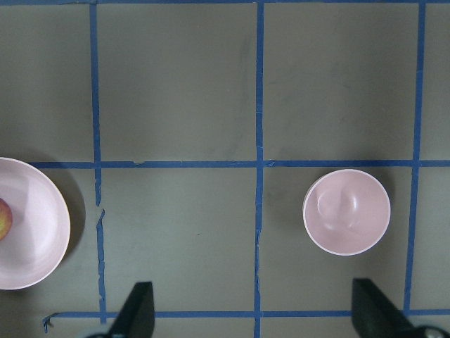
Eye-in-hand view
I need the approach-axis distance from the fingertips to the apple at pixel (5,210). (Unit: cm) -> 29.7
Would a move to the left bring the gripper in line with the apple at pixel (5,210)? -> yep
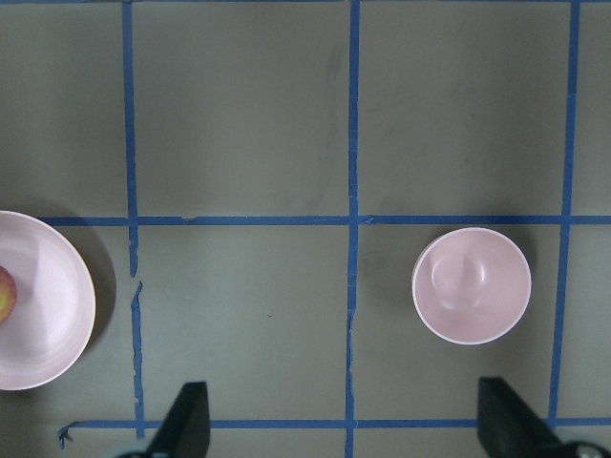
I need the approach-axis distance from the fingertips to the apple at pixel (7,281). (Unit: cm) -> 29.6
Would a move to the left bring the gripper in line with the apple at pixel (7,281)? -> yep
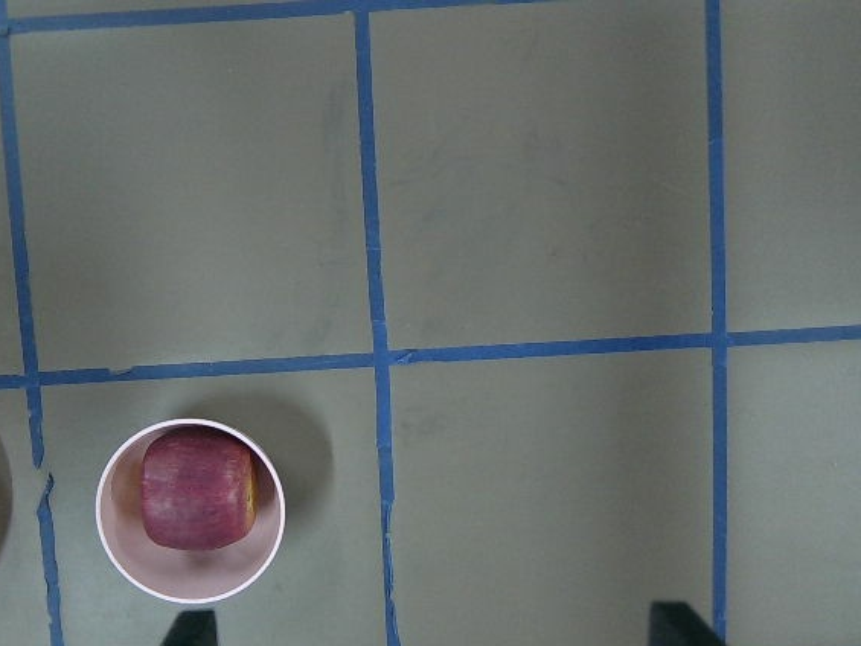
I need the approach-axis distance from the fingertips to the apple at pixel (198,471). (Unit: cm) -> 29.4
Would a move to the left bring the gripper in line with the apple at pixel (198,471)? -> yep
